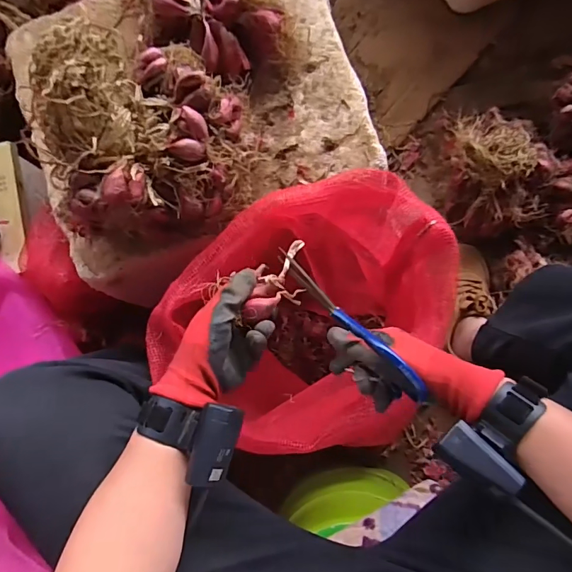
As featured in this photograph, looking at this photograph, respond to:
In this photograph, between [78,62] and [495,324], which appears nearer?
[78,62]

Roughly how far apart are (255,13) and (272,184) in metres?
0.198

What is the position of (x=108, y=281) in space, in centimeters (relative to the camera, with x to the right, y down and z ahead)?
(-25.2, -0.3, 61.2)

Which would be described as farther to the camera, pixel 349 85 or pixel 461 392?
pixel 349 85

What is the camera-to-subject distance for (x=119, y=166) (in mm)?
473

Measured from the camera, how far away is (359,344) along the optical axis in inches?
14.96

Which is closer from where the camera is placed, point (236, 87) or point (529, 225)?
point (236, 87)

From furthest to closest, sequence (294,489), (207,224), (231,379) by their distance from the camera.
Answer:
(294,489) > (207,224) > (231,379)

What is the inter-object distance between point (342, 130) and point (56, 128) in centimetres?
33.6

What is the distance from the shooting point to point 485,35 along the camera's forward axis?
0.926 m

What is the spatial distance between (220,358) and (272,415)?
0.250 meters

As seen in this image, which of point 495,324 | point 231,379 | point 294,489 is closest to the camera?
point 231,379

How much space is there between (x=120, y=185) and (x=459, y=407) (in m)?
0.409

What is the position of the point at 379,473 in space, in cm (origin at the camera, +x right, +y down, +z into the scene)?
(17.6, 35.5, 75.0)

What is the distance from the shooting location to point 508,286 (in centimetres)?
75.1

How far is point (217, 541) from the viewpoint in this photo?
1.303 ft

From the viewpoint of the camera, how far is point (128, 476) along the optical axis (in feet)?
1.095

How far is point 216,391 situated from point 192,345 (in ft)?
0.160

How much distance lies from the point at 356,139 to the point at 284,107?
105 mm

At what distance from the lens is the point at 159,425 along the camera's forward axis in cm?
35.3

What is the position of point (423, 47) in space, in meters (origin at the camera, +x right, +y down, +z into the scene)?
(0.293, -0.498, 0.942)

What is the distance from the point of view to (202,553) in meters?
0.379

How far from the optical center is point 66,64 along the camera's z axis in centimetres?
44.6
